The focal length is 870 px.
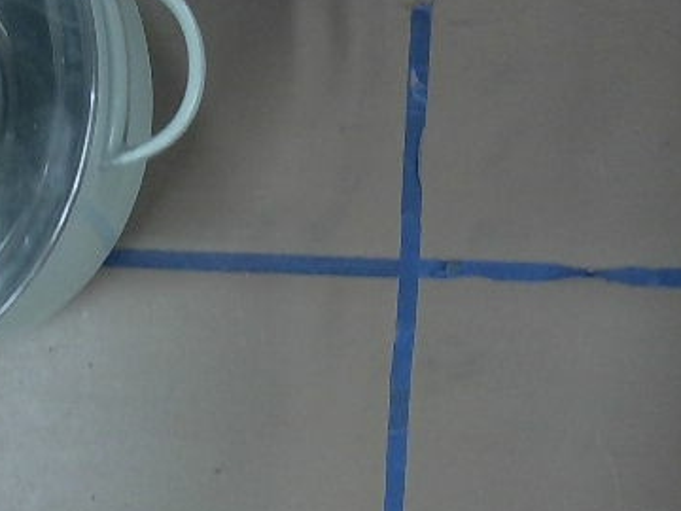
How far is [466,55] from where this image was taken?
420 millimetres

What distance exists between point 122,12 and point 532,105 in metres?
0.197

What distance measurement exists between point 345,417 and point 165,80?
183 millimetres

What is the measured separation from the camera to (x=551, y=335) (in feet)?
1.400

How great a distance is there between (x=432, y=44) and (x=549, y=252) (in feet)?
0.368

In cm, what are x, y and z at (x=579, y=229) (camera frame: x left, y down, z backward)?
(-11.2, -1.2, -42.6)

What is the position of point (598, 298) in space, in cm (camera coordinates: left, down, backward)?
(-12.2, 2.1, -42.7)

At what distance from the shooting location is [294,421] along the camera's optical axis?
0.421 metres

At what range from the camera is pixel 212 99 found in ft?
1.360

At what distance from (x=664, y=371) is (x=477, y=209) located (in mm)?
119

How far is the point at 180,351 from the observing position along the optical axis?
0.417 meters

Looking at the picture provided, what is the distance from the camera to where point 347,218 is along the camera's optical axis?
42.0cm

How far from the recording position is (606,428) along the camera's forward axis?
16.91 inches

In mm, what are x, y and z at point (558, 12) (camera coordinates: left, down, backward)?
(-100, -112, -422)

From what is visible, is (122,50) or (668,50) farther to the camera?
(668,50)

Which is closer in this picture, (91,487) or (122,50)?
(122,50)

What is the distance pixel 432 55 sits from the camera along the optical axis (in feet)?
1.376

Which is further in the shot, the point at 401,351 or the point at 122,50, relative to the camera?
the point at 401,351

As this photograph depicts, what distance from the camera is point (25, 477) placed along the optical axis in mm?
415

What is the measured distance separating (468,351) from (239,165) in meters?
0.141

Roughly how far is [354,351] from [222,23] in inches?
6.58
